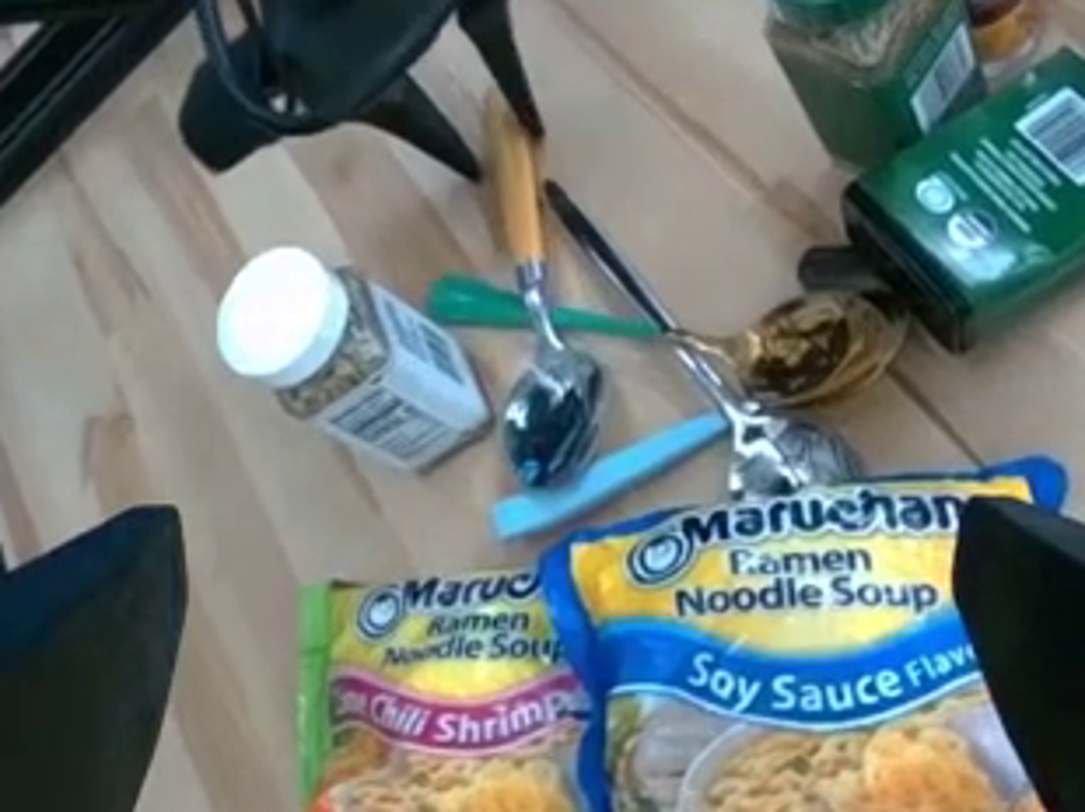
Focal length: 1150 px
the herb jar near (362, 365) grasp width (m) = 0.05
